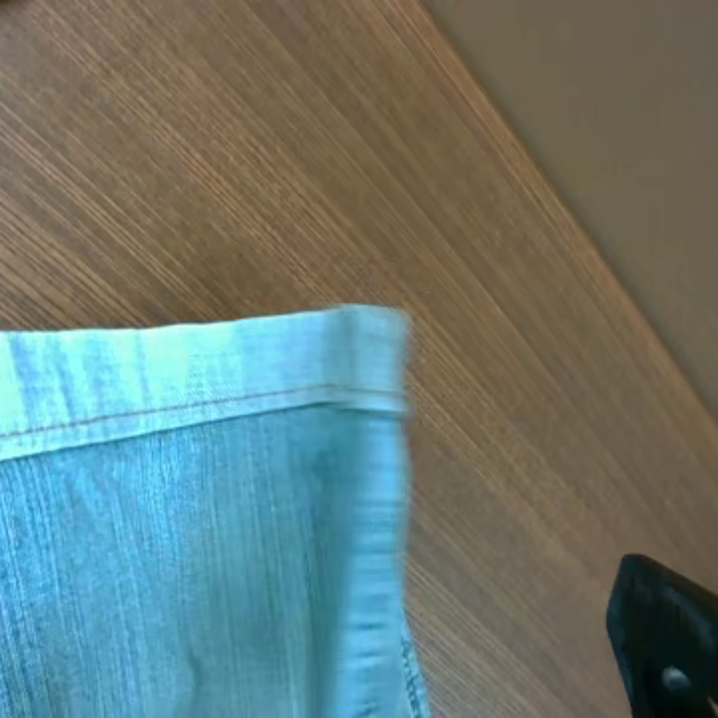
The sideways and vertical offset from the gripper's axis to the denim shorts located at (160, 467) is 5cm left and 6cm down.
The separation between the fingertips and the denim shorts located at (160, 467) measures 14cm.
